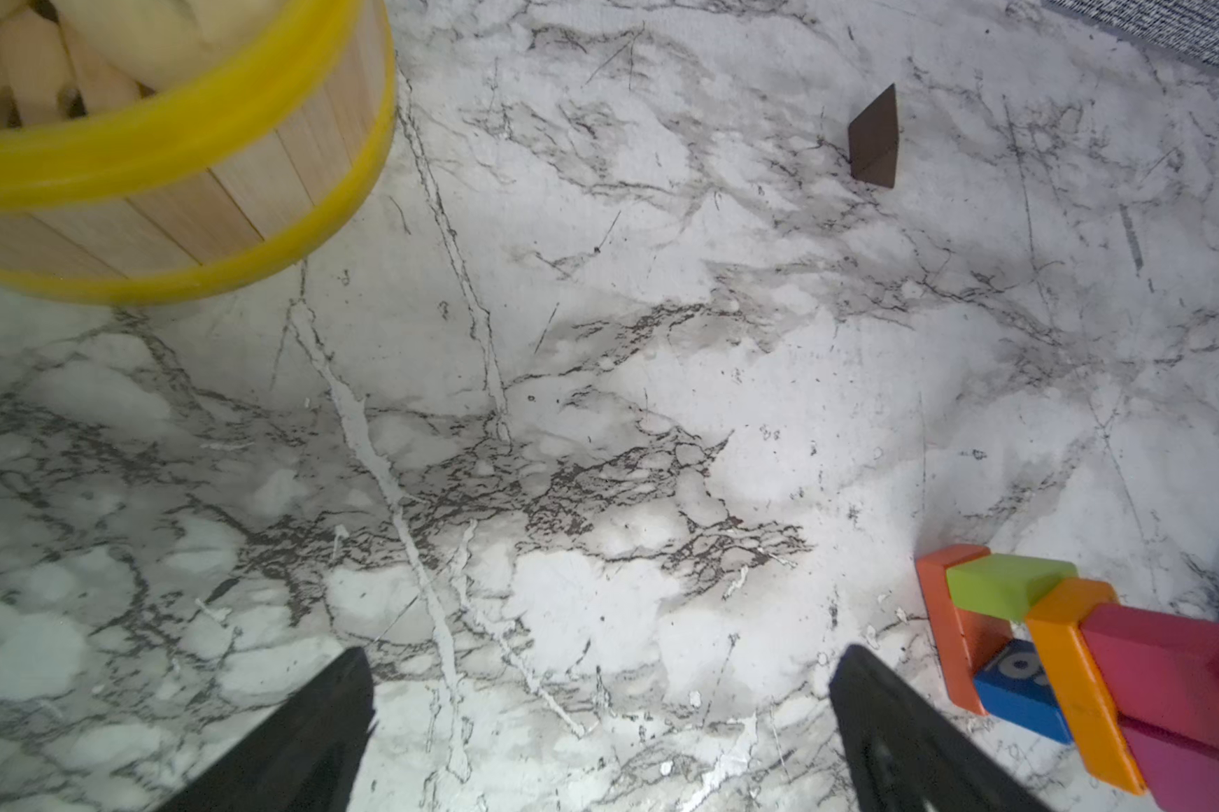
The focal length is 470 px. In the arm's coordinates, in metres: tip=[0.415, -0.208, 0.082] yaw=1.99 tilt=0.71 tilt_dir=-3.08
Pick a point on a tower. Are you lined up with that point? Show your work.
Tower: pixel (1072, 652)
Going straight down, the gripper lands at: (532, 603)
Offset right in the picture ≈ 0.173 m
Offset up in the picture ≈ -0.014 m
Picture right, in the arm's axes = (cos(yaw), sin(yaw)) = (cos(1.99), sin(1.99)) = (-0.407, 0.913)
Picture up, in the arm's axes = (-sin(yaw), cos(yaw)) = (-0.913, -0.407)
Move = offset right * picture right + offset up * picture up = 0.173 * (-0.407, 0.913) + (-0.014) * (-0.913, -0.407) = (-0.058, 0.164) m
New position = tip + move = (0.415, -0.208) + (-0.058, 0.164) = (0.357, -0.044) m
Length of the move = sqrt((-0.058)^2 + 0.164^2) = 0.174 m
Lined up (within 0.02 m)? 0.174 >= 0.02, so no
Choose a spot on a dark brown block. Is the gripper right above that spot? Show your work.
Dark brown block: pixel (875, 143)
Going straight down, the gripper lands at: (532, 603)
Offset right in the picture ≈ 0.159 m
Offset up in the picture ≈ 0.193 m
Picture right, in the arm's axes = (cos(yaw), sin(yaw)) = (cos(1.99), sin(1.99)) = (-0.407, 0.913)
Picture up, in the arm's axes = (-sin(yaw), cos(yaw)) = (-0.913, -0.407)
Move = offset right * picture right + offset up * picture up = 0.159 * (-0.407, 0.913) + 0.193 * (-0.913, -0.407) = (-0.241, 0.067) m
New position = tip + move = (0.415, -0.208) + (-0.241, 0.067) = (0.174, -0.141) m
Length of the move = sqrt((-0.241)^2 + 0.067^2) = 0.250 m
Lined up (within 0.02 m)? 0.250 >= 0.02, so no
